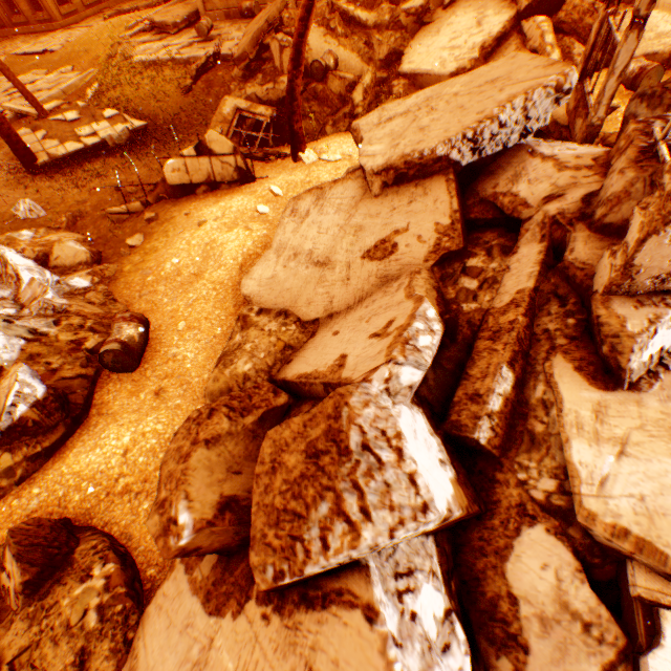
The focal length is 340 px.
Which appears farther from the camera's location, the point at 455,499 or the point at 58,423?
the point at 58,423

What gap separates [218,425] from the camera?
3.26 m

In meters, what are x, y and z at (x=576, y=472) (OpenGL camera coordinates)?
(1.83, -1.04, -2.56)

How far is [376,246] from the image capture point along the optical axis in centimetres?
465

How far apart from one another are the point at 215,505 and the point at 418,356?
2.07 meters

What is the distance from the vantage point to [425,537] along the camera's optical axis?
2.57 m

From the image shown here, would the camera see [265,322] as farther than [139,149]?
No

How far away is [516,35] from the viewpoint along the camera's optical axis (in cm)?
926

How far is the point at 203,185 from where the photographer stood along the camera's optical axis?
25.4 ft

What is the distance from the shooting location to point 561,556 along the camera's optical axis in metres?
2.50

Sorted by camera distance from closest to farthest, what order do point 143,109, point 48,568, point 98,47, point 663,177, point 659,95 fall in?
point 663,177 < point 48,568 < point 659,95 < point 143,109 < point 98,47

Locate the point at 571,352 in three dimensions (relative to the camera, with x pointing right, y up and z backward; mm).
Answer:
(2212, -162, -3139)

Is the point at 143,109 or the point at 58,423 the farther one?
the point at 143,109

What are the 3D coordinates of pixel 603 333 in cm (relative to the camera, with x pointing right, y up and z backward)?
(227, 1, -285)

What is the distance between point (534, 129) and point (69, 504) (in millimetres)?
7509

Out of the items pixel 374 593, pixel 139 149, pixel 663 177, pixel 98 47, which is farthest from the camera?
pixel 98 47

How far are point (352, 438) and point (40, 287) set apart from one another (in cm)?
673

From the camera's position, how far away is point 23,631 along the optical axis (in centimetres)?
305

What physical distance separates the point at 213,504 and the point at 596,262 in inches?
159

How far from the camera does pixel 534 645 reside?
2.36 meters

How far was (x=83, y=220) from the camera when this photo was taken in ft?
28.4

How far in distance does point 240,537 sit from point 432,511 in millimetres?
1634

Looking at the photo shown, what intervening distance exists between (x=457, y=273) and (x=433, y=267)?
0.97ft
